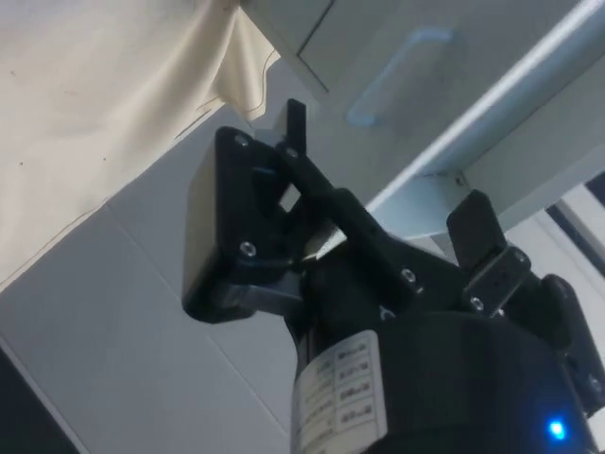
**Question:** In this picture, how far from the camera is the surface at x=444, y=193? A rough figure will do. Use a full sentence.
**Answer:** Along the camera's viewing axis, the surface at x=444, y=193 is 52 cm out.

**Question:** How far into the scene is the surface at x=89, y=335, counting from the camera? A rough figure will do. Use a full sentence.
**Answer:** From the lens, the surface at x=89, y=335 is about 142 cm away.

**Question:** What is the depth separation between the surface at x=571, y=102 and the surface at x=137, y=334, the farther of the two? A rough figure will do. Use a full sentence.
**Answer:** The surface at x=137, y=334 sits deeper in the scene than the surface at x=571, y=102, by 99 cm.

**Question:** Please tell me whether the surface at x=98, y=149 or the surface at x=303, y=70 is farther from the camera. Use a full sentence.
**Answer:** In terms of distance to the camera, between the surface at x=98, y=149 and the surface at x=303, y=70 the larger belongs to the surface at x=98, y=149.

